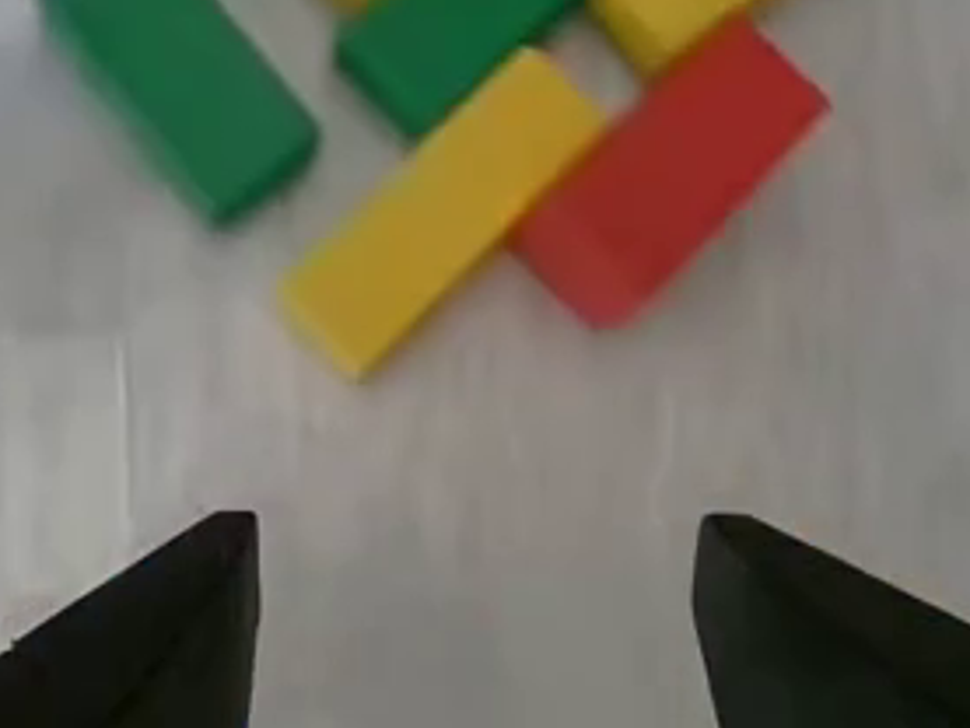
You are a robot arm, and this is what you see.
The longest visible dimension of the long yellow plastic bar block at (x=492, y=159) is 3 in.
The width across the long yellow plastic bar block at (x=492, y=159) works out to 1 in.
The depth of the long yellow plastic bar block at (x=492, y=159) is 9 in.
